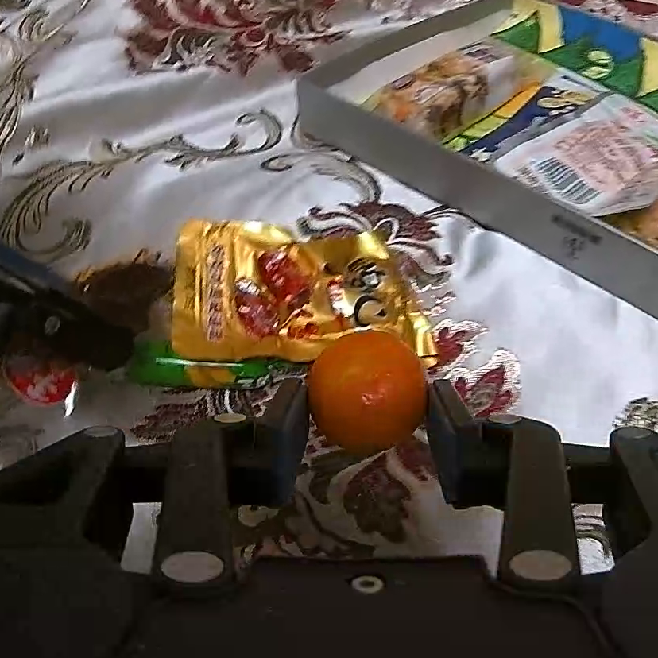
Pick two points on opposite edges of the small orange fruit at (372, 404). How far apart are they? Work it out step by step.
Real span: about 3.0 cm
Opposite edges: (353, 331), (385, 450)
Apparent span = sqrt((385 - 353)^2 + (450 - 331)^2) = 123 px
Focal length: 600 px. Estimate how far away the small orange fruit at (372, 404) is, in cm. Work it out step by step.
Distance = focal length * real span / apparent span = 600 * 3.0 / 123 = 14.6 cm
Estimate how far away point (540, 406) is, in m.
0.219
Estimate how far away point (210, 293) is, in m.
0.223
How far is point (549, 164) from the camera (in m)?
0.284
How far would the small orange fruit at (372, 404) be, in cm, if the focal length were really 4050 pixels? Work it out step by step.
Distance = focal length * real span / apparent span = 4050 * 3.0 / 123 = 98.8 cm
